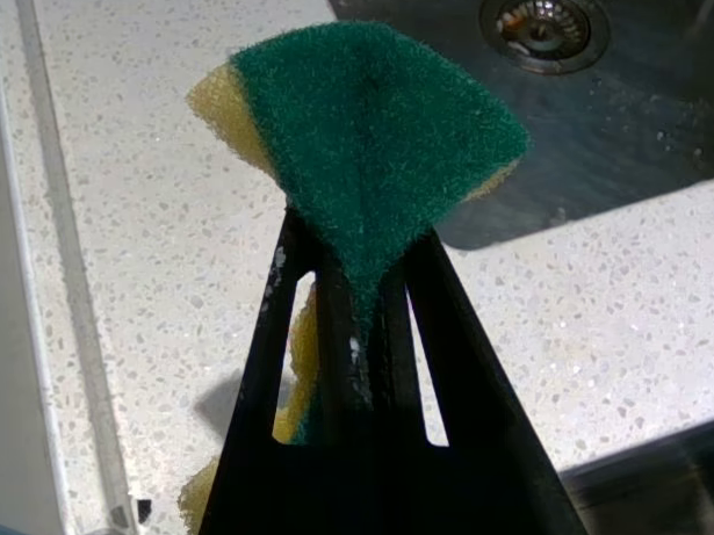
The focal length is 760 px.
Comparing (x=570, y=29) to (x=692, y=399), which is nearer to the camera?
(x=692, y=399)

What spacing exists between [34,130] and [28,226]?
47 mm

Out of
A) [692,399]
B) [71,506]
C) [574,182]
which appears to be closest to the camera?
[71,506]

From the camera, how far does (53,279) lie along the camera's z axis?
29.0 centimetres

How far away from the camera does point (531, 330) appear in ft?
1.02

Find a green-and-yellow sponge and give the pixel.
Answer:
(355,129)

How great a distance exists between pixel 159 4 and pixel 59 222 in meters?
0.12

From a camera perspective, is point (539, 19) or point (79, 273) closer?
point (79, 273)

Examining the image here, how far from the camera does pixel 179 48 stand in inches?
13.59

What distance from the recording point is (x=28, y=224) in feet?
0.97

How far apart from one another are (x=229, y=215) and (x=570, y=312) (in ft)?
0.48

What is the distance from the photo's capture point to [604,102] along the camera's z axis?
2.120 feet

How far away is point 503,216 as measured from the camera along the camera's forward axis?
585mm

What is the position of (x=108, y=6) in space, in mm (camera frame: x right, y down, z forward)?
(-119, -125, 348)

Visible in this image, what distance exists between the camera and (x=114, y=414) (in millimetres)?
278

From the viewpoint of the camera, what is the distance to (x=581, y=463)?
0.962 feet

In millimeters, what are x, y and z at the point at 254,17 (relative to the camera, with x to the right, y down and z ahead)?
(-50, -121, 360)

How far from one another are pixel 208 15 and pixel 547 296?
0.20 meters
